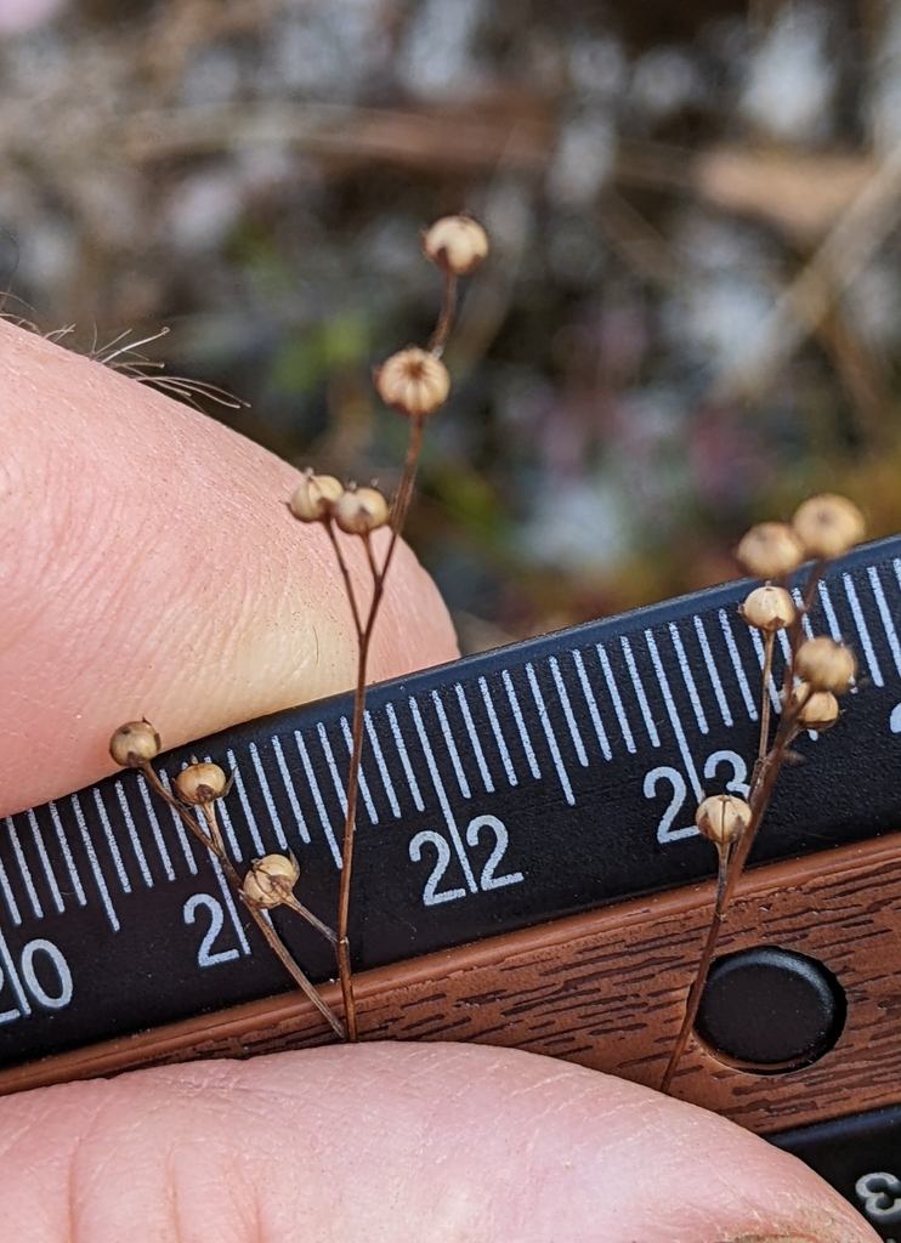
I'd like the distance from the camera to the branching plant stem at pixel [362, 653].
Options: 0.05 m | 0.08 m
0.08 m
